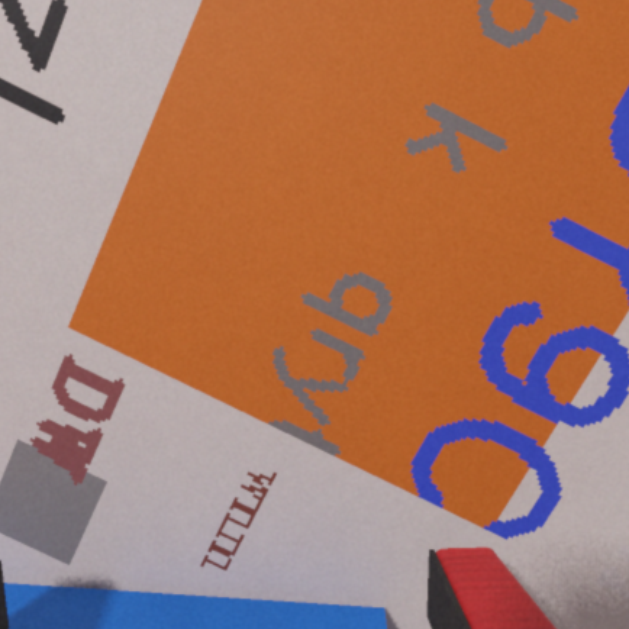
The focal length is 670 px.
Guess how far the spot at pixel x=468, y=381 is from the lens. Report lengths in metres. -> 0.117 metres
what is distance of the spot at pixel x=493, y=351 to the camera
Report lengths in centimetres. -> 11.6 centimetres
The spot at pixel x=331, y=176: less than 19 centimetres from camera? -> Yes
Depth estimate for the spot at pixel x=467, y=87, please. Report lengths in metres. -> 0.108 metres
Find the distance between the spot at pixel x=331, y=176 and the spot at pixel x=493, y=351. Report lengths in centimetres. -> 4.1 centimetres
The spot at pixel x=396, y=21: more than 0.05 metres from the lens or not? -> Yes
